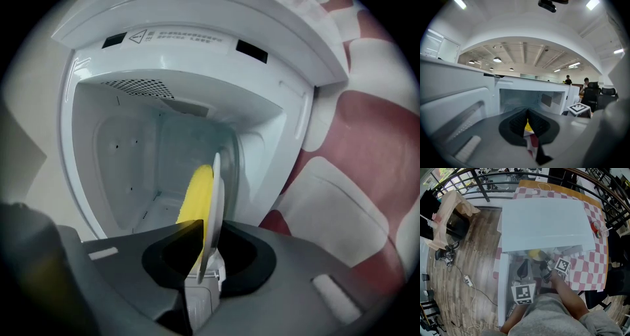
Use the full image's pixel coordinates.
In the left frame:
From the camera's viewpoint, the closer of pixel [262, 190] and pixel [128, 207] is pixel [262, 190].
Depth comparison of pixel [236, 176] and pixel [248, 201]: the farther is pixel [236, 176].
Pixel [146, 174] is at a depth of 9.6 in.
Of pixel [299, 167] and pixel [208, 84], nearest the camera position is pixel [208, 84].
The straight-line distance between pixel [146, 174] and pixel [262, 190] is 10.8 in.
